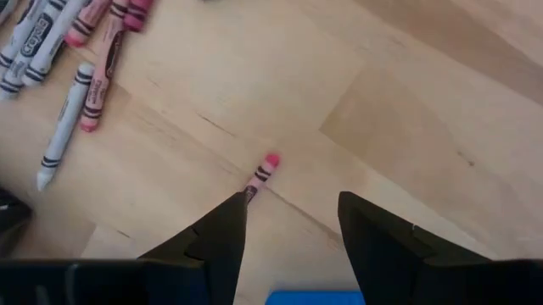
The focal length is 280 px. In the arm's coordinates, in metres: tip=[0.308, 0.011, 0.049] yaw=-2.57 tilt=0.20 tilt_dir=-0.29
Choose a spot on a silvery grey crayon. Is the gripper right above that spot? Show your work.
Silvery grey crayon: at (69, 117)
Spot straight below the gripper: (301, 167)
Error right in the image ≈ -0.139 m
Error up in the image ≈ 0.028 m
Image right, in the arm's axes = (cos(yaw), sin(yaw)) = (cos(-2.57), sin(-2.57)) = (-0.841, -0.541)
Image up, in the arm's axes = (-sin(yaw), cos(yaw)) = (0.541, -0.841)
Move = error right × image right + error up × image up = -0.139 × (-0.841, -0.541) + 0.028 × (0.541, -0.841) = (0.132, 0.052) m
Goal = tip + move = (0.308, 0.011) + (0.132, 0.052) = (0.440, 0.063) m
Distance to move = √(0.132² + 0.052²) = 0.142 m
Lined up (within 0.02 m)? 0.142 ≥ 0.02, so no
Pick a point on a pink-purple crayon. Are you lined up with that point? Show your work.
Pink-purple crayon: at (91, 13)
Spot straight below the gripper: (301, 167)
Error right in the image ≈ -0.118 m
Error up in the image ≈ 0.085 m
Image right, in the arm's axes = (cos(yaw), sin(yaw)) = (cos(-2.57), sin(-2.57)) = (-0.841, -0.541)
Image up, in the arm's axes = (-sin(yaw), cos(yaw)) = (0.541, -0.841)
Move = error right × image right + error up × image up = -0.118 × (-0.841, -0.541) + 0.085 × (0.541, -0.841) = (0.145, -0.008) m
Goal = tip + move = (0.308, 0.011) + (0.145, -0.008) = (0.453, 0.003) m
Distance to move = √(0.145² + (-0.008)²) = 0.145 m
Lined up (within 0.02 m)? 0.145 ≥ 0.02, so no
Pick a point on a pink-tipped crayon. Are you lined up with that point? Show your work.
Pink-tipped crayon: at (112, 42)
Spot straight below the gripper: (301, 167)
Error right in the image ≈ -0.107 m
Error up in the image ≈ 0.070 m
Image right, in the arm's axes = (cos(yaw), sin(yaw)) = (cos(-2.57), sin(-2.57)) = (-0.841, -0.541)
Image up, in the arm's axes = (-sin(yaw), cos(yaw)) = (0.541, -0.841)
Move = error right × image right + error up × image up = -0.107 × (-0.841, -0.541) + 0.070 × (0.541, -0.841) = (0.128, -0.001) m
Goal = tip + move = (0.308, 0.011) + (0.128, -0.001) = (0.436, 0.010) m
Distance to move = √(0.128² + (-0.001)²) = 0.128 m
Lined up (within 0.02 m)? 0.128 ≥ 0.02, so no
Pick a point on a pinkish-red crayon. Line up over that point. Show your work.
Pinkish-red crayon: at (132, 17)
Spot straight below the gripper: (301, 167)
Error right in the image ≈ -0.092 m
Error up in the image ≈ 0.082 m
Image right, in the arm's axes = (cos(yaw), sin(yaw)) = (cos(-2.57), sin(-2.57)) = (-0.841, -0.541)
Image up, in the arm's axes = (-sin(yaw), cos(yaw)) = (0.541, -0.841)
Move = error right × image right + error up × image up = -0.092 × (-0.841, -0.541) + 0.082 × (0.541, -0.841) = (0.122, -0.019) m
Goal = tip + move = (0.308, 0.011) + (0.122, -0.019) = (0.430, -0.008) m
Distance to move = √(0.122² + (-0.019)²) = 0.123 m
Lined up before moving (within 0.02 m)? 0.123 ≥ 0.02, so no
